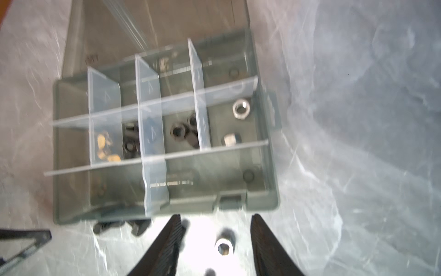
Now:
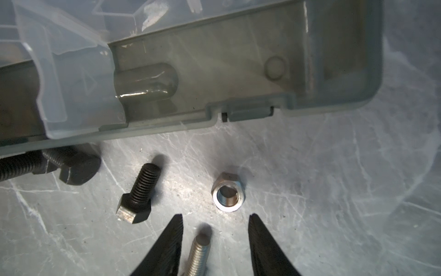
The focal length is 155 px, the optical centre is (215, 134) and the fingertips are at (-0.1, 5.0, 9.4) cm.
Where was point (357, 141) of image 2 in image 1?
[296, 219]
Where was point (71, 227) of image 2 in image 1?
[124, 267]
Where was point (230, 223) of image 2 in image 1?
[226, 269]
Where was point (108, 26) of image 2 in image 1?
[165, 152]
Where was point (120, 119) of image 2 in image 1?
[166, 199]
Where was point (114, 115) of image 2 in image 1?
[164, 196]
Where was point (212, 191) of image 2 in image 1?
[215, 246]
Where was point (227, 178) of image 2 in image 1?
[224, 238]
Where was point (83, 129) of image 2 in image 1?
[155, 209]
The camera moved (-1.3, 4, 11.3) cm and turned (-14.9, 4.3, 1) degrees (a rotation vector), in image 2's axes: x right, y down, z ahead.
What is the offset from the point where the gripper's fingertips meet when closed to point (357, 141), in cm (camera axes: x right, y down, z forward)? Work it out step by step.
Match in image 1: (296, 219)
Lens distortion: small
Without the rotation = (296, 219) rotated by (14.9, -4.3, -1) degrees = (276, 169)
Shift in x = 276 - 357 = -81 px
Pixels from centre = 276 - 215 = 61 px
Depth = (focal length × move right - pixels from centre × move ahead) / shift = (155 × (-1.3) - 61 × 11.3) / (-81) = (-201.5 - 689.3) / (-81) = -890.8 / (-81) = 11.0 cm
Right of the camera = (x - centre x) × depth / focal length = (357 - 215) × 11.0 / 155 = 10.1 cm
Down from the camera = (y - centre y) × depth / focal length = (141 - 134) × 11.0 / 155 = 0.5 cm
From the fingertips = (right, down, depth) - fingertips = (10.1, 0.5, 11.0) - (-0.1, 5.0, 9.4) = (10.2, -4.5, 1.6) cm
If I closed now, would that point be between the fingertips? no
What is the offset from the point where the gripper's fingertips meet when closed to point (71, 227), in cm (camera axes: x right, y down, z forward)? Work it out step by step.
Match in image 1: (124, 267)
Lens distortion: small
Without the rotation = (124, 267) rotated by (14.9, -4.3, -1) degrees = (126, 214)
Shift in x = 126 - 71 = 55 px
Pixels from centre = 126 - 215 = -89 px
Depth = (focal length × move right - pixels from centre × move ahead) / shift = (155 × (-1.3) - (-89) × 11.3) / 55 = (-201.5 - (-1005.7)) / 55 = 804.2 / 55 = 14.6 cm
Right of the camera ≈ -13.7 cm
Down from the camera ≈ 8.3 cm
From the fingertips = (right, down, depth) - fingertips = (-13.7, 8.3, 14.6) - (-0.1, 5.0, 9.4) = (-13.6, 3.3, 5.2) cm
If I closed now, would that point be between the fingertips? no
